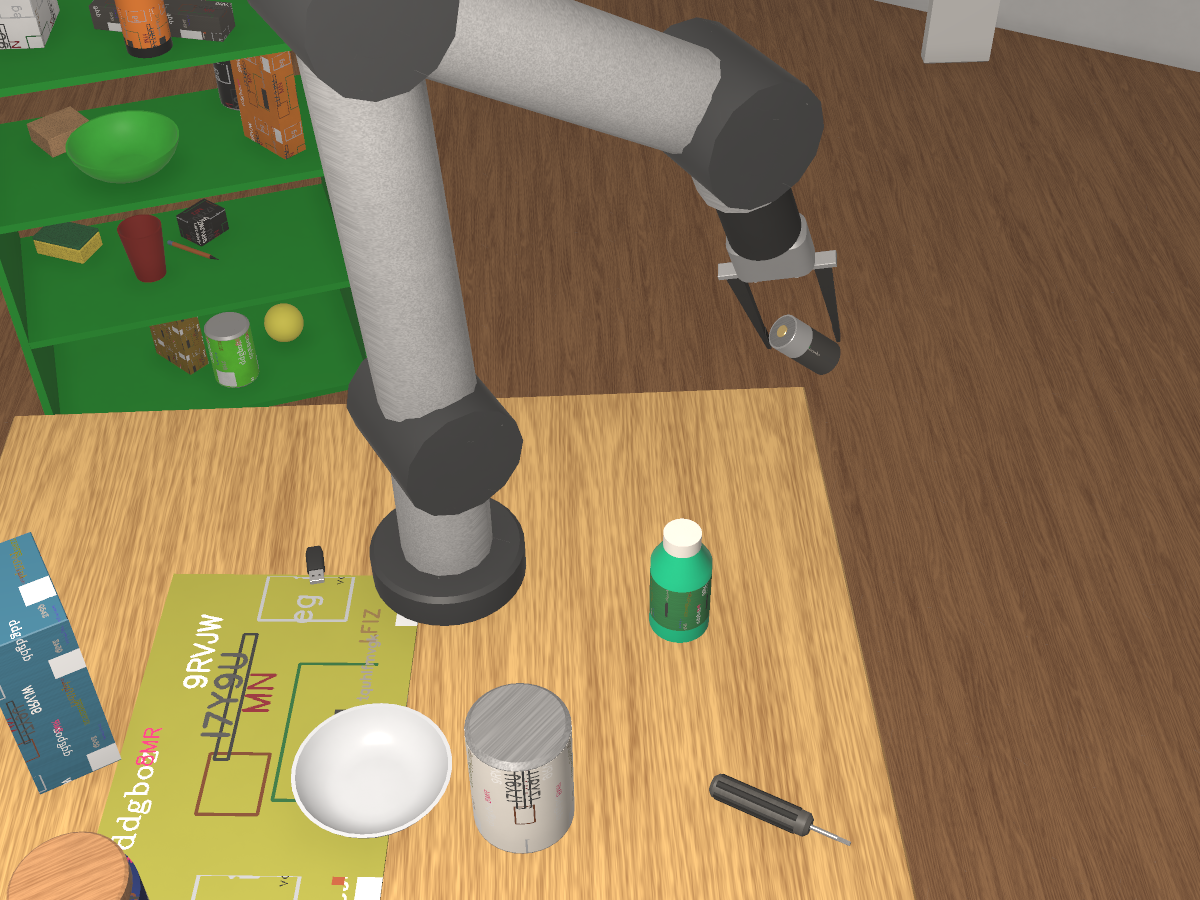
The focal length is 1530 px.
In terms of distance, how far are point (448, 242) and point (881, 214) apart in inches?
79.73

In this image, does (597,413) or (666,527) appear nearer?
(666,527)

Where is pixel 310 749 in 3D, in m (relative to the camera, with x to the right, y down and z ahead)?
(-0.216, 0.223, 1.141)

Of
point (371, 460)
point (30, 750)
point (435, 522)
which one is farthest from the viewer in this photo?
point (371, 460)

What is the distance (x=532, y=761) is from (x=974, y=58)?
269.4 centimetres

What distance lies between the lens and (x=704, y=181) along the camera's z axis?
3.500 ft

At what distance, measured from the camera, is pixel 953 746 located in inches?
80.59

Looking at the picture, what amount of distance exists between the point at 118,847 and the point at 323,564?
392 mm

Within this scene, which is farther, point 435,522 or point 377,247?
point 435,522

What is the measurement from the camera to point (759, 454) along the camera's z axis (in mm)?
1402

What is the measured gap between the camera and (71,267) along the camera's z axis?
97.06 inches

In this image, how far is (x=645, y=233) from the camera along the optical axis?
2.90 meters

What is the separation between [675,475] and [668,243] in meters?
1.55

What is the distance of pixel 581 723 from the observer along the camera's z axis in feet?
3.89

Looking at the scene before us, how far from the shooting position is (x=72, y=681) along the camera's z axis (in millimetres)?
1085

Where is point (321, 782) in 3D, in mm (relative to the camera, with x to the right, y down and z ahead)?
(-206, 247, 1135)

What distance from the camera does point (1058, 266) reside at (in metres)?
2.82
